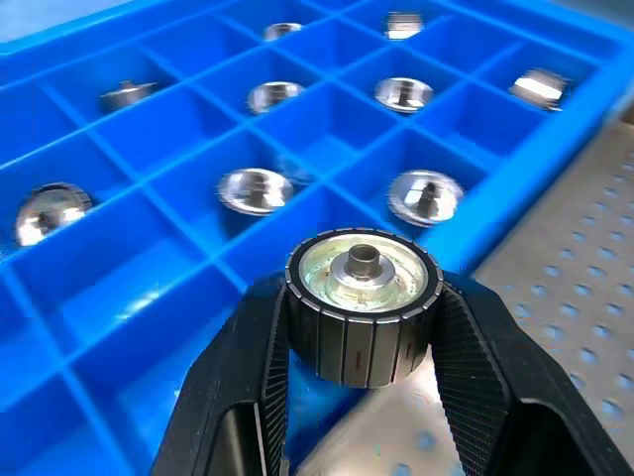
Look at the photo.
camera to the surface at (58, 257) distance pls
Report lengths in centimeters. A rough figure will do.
15 cm.
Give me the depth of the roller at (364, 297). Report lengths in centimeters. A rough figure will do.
8 cm.
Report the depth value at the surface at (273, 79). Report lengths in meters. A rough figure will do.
0.24 m.
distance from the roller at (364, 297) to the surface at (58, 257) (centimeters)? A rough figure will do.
13 cm.
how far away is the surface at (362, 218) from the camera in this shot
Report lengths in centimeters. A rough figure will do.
16 cm.
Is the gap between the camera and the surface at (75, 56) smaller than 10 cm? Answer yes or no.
No.
